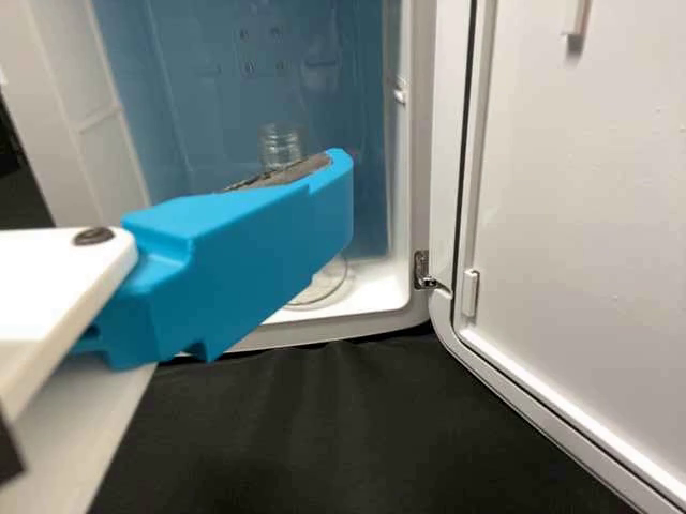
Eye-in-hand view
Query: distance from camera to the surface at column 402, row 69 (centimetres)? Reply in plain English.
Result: The surface at column 402, row 69 is at a depth of 30 centimetres.
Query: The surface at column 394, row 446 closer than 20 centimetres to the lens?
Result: No.
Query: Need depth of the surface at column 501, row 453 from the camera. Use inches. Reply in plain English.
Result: The depth of the surface at column 501, row 453 is 11 inches.
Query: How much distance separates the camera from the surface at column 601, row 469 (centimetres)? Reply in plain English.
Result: Looking through the camera, the surface at column 601, row 469 is about 26 centimetres away.
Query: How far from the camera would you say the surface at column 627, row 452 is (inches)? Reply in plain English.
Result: The depth of the surface at column 627, row 452 is 9 inches.
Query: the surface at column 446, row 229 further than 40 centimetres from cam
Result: No.
